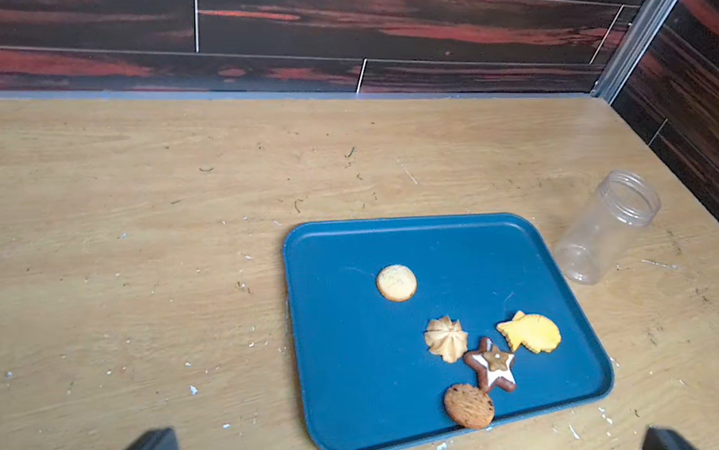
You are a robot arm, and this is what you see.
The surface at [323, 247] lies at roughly 50.2 cm from the camera.
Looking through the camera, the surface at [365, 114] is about 66.1 cm away.
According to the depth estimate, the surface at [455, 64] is 72.9 cm from the camera.
